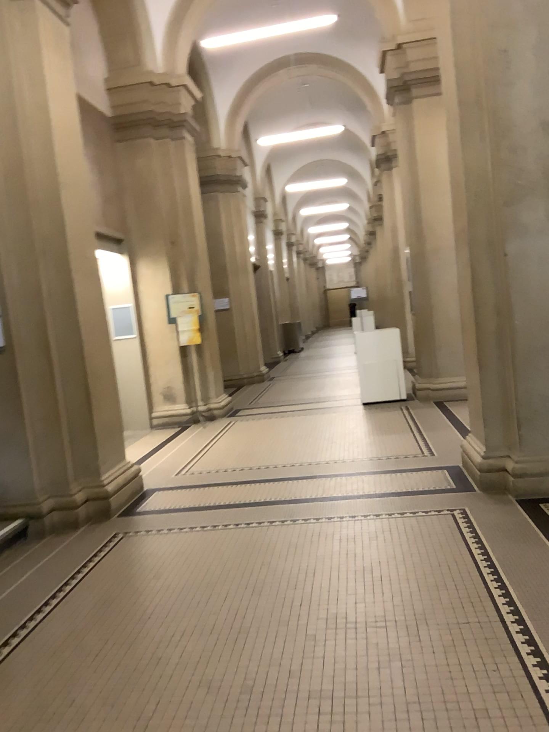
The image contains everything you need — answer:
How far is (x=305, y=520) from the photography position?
4.13 m

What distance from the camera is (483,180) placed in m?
4.15

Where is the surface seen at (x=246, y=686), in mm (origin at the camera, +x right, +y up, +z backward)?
(-115, -1244, -2373)

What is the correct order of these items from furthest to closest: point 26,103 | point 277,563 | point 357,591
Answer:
point 26,103
point 277,563
point 357,591

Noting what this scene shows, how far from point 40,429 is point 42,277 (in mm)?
1125

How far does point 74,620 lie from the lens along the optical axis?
3.08 m

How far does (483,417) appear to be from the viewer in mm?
4434

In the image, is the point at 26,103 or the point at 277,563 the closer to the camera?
the point at 277,563

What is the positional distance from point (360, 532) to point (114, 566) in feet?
4.95

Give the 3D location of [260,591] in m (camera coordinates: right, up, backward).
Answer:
(-0.08, -1.16, -3.14)

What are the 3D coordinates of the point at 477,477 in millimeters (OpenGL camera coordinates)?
(1429, -805, -4352)

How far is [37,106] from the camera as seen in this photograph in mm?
4559

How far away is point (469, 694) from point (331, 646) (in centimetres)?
60

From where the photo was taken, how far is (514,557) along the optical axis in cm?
319

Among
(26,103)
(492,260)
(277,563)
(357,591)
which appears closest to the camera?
(357,591)

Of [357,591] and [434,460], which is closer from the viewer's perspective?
[357,591]

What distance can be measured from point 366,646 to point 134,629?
43.8 inches

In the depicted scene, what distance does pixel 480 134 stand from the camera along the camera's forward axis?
13.6 ft

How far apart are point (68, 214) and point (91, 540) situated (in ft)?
7.86

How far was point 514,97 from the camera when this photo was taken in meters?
3.98

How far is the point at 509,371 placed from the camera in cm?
429

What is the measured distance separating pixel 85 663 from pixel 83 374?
2526mm
